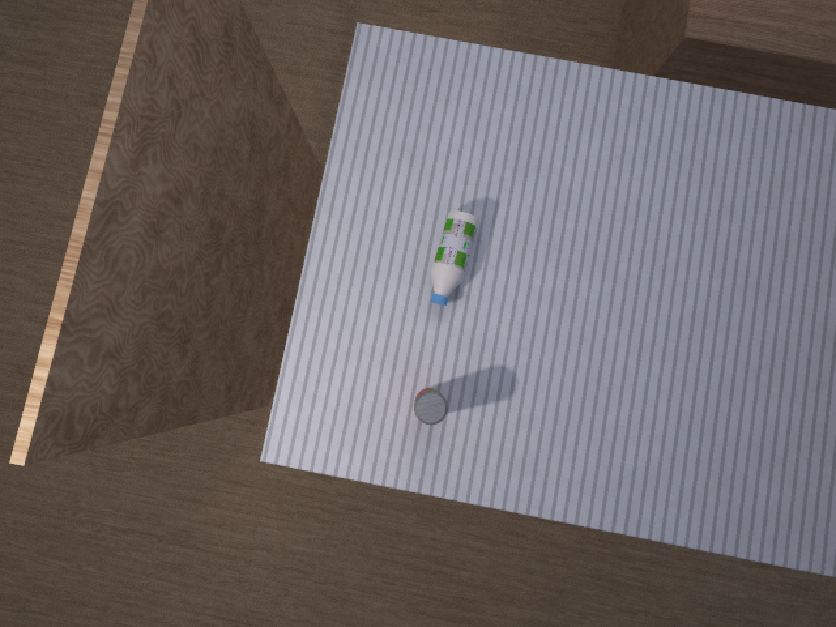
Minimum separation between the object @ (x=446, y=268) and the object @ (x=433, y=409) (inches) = 5.9 inches
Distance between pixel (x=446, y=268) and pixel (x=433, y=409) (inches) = 9.9 inches
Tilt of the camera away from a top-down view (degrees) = 6°
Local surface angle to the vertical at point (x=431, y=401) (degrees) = 89°
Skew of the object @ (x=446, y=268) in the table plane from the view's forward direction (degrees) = 18°
